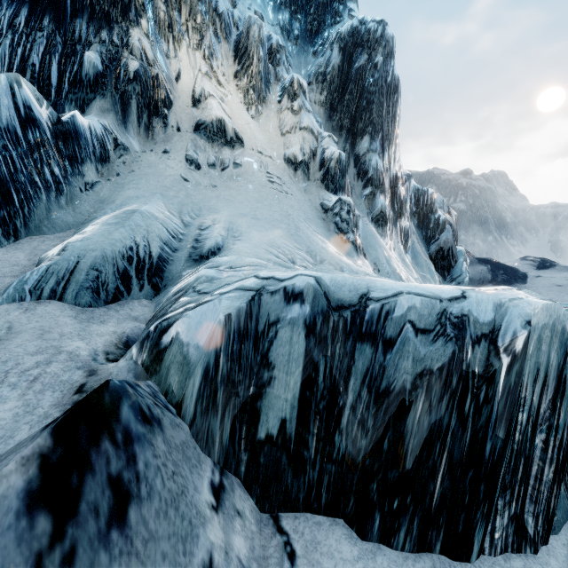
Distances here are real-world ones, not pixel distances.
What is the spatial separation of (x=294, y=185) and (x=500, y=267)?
116ft

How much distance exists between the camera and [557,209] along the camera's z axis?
78062 mm

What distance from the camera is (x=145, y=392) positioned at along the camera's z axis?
110cm

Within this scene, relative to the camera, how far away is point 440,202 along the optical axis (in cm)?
1118

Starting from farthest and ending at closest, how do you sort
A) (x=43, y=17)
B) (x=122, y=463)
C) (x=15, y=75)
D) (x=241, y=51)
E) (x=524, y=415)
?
1. (x=241, y=51)
2. (x=43, y=17)
3. (x=15, y=75)
4. (x=524, y=415)
5. (x=122, y=463)

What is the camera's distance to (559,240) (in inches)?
2704

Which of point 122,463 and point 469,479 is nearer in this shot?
point 122,463

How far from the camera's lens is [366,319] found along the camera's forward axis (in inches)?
55.2

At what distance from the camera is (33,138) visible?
2.46 metres

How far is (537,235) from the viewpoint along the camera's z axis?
73625 millimetres

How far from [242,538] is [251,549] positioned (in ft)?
0.22

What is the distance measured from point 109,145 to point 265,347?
3584 millimetres

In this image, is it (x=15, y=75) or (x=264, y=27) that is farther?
(x=264, y=27)

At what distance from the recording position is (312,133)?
5.83 m

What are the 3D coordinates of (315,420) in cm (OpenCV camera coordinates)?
(15, 66, 138)

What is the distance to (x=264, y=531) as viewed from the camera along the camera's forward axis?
49.7 inches

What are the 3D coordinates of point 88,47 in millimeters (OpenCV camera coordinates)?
(-2588, -3128, 3756)

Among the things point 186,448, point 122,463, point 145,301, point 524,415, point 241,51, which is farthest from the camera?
point 241,51

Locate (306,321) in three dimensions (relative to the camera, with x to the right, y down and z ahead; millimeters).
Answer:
(106, 177, 1336)

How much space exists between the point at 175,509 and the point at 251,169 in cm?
451

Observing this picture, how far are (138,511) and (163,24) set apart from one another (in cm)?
635

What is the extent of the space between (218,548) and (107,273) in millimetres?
1792

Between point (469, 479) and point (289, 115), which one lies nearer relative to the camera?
point (469, 479)
